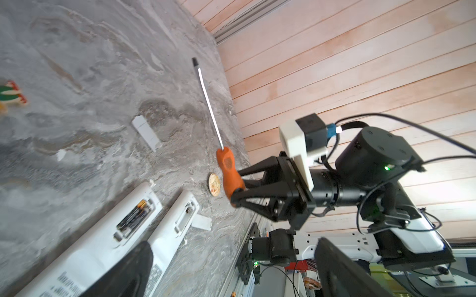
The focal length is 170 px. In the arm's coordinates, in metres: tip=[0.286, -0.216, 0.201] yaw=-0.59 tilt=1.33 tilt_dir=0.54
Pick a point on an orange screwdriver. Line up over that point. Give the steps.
Orange screwdriver: pixel (233, 184)
Where the gripper would land: (78, 262)
Offset right in the image ≈ 0.093 m
Offset up in the image ≈ 0.088 m
Image right, in the arm's axes = (cos(yaw), sin(yaw)) = (cos(-0.59), sin(-0.59)) = (0.831, -0.556)
Image up, in the arm's axes = (-sin(yaw), cos(yaw)) = (0.556, 0.831)
Move = offset right × image right + offset up × image up = 0.093 × (0.831, -0.556) + 0.088 × (0.556, 0.831) = (0.126, 0.021) m
Target = tip + move = (0.286, -0.216) + (0.126, 0.021) = (0.412, -0.195) m
Length of the move = √(0.126² + 0.021²) = 0.128 m
Lined up before moving (within 0.02 m)? 0.128 ≥ 0.02, so no
